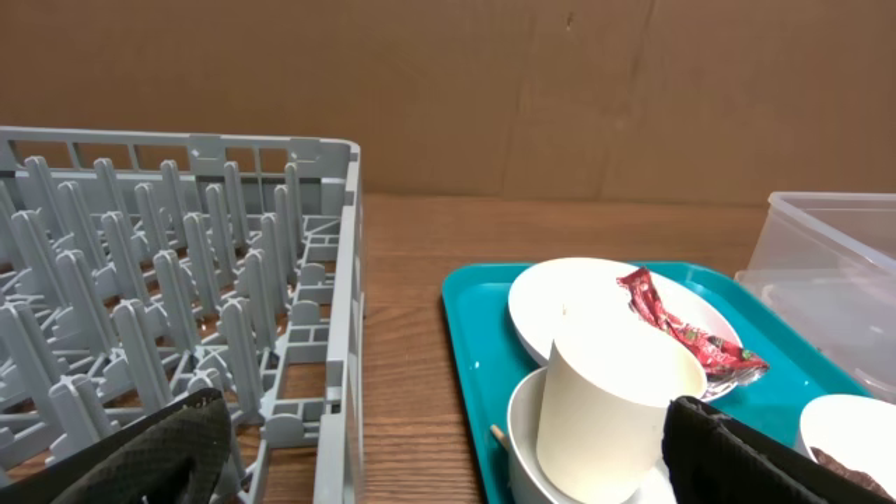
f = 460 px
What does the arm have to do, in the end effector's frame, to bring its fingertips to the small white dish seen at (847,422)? 23.9 cm to the right, then 13.7 cm down, then 12.8 cm forward.
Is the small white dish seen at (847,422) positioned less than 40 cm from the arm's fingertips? Yes.
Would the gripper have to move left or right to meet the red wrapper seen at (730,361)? Right.
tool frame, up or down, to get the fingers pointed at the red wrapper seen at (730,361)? Down.
